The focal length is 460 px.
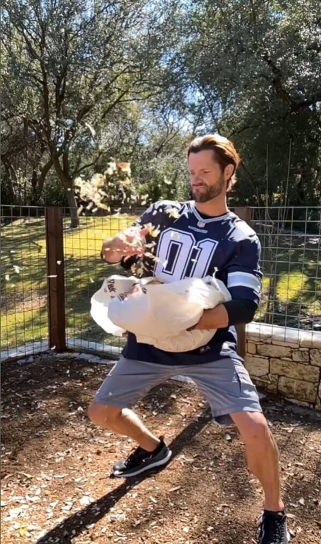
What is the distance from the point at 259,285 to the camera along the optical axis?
178 cm

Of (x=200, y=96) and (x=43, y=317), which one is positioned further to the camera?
(x=200, y=96)

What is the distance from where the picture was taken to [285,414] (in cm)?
307

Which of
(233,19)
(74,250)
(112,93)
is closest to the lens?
(74,250)

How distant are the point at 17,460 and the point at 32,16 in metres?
10.4

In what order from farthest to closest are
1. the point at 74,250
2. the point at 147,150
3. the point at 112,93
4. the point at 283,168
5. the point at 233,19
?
the point at 147,150
the point at 112,93
the point at 283,168
the point at 233,19
the point at 74,250

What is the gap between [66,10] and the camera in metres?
10.1

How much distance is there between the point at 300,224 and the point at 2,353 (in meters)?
3.27

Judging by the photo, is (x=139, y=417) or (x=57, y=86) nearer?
(x=139, y=417)

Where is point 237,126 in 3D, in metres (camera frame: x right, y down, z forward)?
(1.70, -3.22, 10.13)

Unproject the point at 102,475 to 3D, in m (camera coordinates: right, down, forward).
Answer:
(-0.30, 1.06, 2.38)

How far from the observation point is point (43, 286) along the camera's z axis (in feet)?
20.9

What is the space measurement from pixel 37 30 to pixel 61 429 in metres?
10.1

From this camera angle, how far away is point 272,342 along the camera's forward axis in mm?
3340

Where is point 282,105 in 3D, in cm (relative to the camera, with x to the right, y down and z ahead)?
(246, -336, 921)

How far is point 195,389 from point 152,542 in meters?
1.52

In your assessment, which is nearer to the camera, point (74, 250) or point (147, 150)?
point (74, 250)

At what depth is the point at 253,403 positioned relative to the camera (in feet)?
5.76

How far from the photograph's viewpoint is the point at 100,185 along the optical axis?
5.30 feet

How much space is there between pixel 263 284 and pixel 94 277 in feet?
8.38

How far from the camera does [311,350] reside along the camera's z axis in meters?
3.19

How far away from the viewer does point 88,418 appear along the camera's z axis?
2965 millimetres

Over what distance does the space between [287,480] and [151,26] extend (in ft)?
35.4
